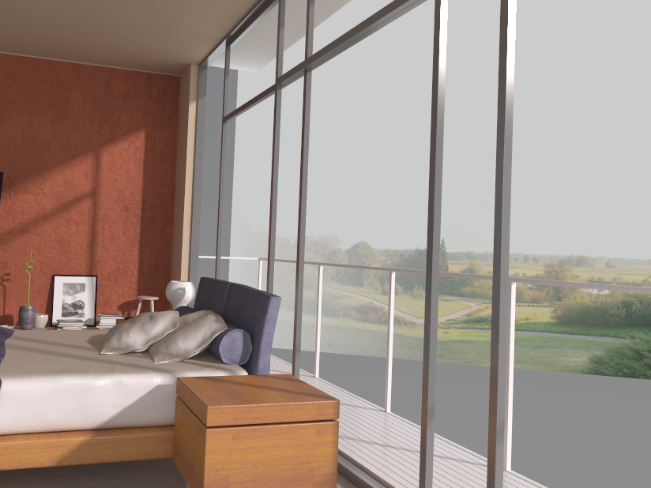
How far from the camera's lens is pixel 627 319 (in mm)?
21833

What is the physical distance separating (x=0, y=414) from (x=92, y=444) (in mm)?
422

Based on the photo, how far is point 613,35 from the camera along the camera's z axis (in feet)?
72.6

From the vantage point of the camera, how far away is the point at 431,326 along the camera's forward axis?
2983 mm

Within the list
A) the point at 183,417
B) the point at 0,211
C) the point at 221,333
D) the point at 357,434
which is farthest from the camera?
the point at 0,211

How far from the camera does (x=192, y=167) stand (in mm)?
7522

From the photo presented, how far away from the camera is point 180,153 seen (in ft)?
25.7

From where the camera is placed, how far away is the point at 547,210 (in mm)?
22581

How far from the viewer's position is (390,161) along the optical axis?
79.1 ft

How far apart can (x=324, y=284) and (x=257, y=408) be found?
21920 millimetres

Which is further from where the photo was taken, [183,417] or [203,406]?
[183,417]

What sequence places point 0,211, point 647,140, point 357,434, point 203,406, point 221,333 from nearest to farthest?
point 203,406 → point 221,333 → point 357,434 → point 0,211 → point 647,140

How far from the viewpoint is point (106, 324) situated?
7.23 meters

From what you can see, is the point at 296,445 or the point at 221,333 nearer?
the point at 296,445

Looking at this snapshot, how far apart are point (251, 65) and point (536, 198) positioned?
17.0 m

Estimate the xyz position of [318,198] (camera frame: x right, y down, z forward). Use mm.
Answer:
(-239, -1616, 24837)

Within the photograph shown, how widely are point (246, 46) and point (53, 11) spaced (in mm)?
1780

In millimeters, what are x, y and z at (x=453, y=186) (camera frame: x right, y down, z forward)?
(4301, -1922, 23470)

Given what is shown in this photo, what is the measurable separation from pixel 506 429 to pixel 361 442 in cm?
87

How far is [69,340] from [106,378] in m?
1.19

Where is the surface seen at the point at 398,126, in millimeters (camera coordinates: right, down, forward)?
(2518, -4044, 24049)

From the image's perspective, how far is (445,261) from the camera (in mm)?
23499

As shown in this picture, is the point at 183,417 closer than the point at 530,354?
Yes
